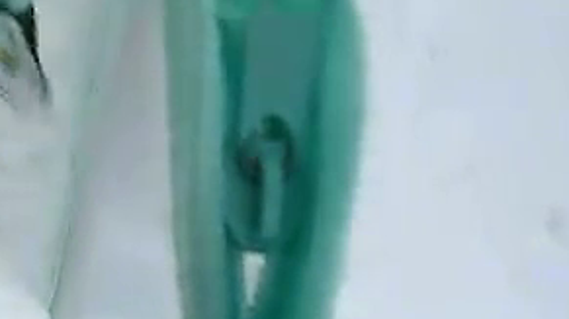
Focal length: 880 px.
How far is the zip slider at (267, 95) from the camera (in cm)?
11.1
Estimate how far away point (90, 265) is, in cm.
31.8
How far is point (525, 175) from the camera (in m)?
0.44
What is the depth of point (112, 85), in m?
0.30
